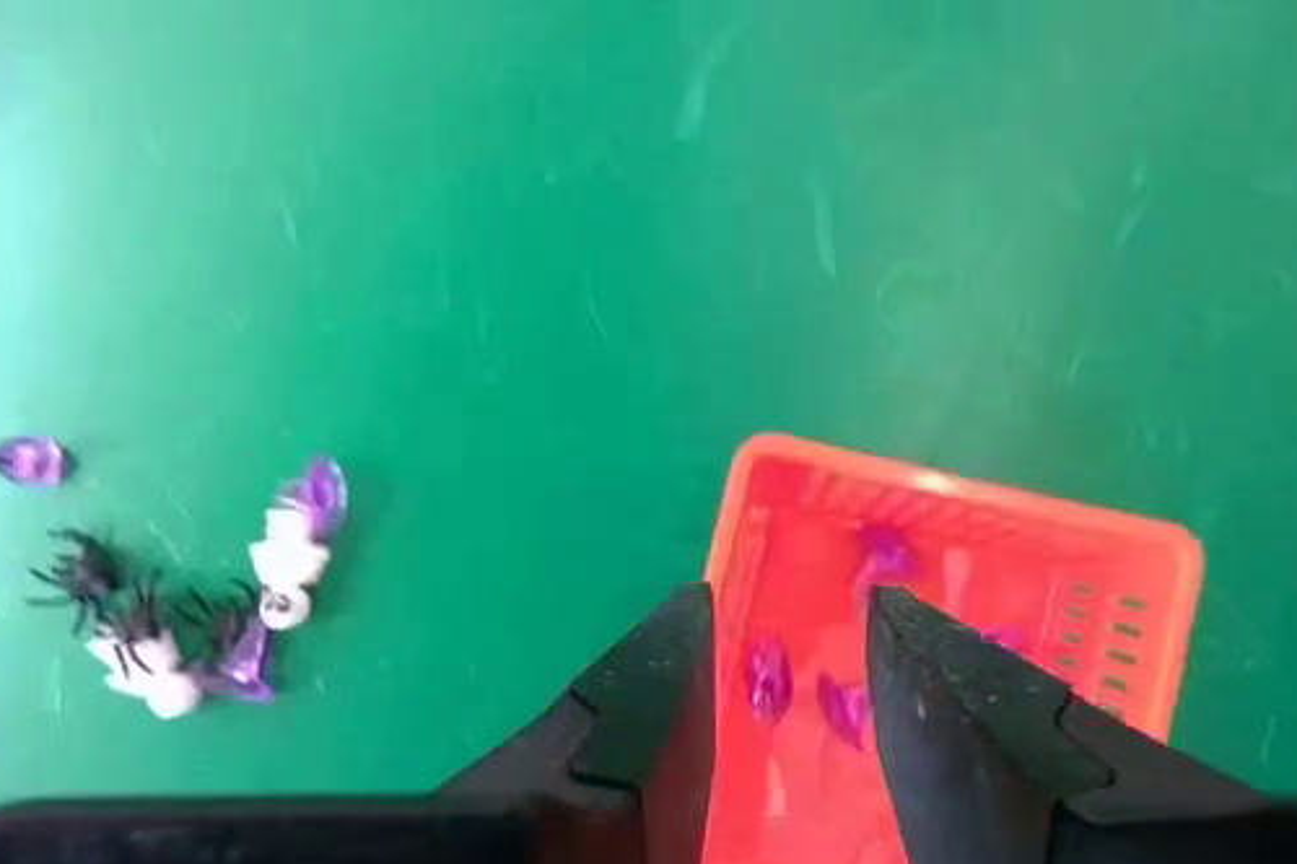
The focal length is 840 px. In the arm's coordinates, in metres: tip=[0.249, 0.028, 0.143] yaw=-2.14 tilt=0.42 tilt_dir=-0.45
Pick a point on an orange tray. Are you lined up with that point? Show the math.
Orange tray: at (1101, 611)
Going straight down, the gripper lands at: (779, 573)
Offset right in the image ≈ 0.087 m
Offset up in the image ≈ -0.008 m
Image right, in the arm's axes = (cos(yaw), sin(yaw)) = (cos(-2.14), sin(-2.14)) = (-0.539, -0.842)
Image up, in the arm's axes = (-sin(yaw), cos(yaw)) = (0.842, -0.539)
Move = offset right × image right + offset up × image up = 0.087 × (-0.539, -0.842) + (-0.008) × (0.842, -0.539) = (-0.054, -0.069) m
New position = tip + move = (0.249, 0.028) + (-0.054, -0.069) = (0.195, -0.041) m
Length of the move = √((-0.054)² + (-0.069)²) = 0.088 m
Lined up (within 0.02 m)? 0.088 ≥ 0.02, so no
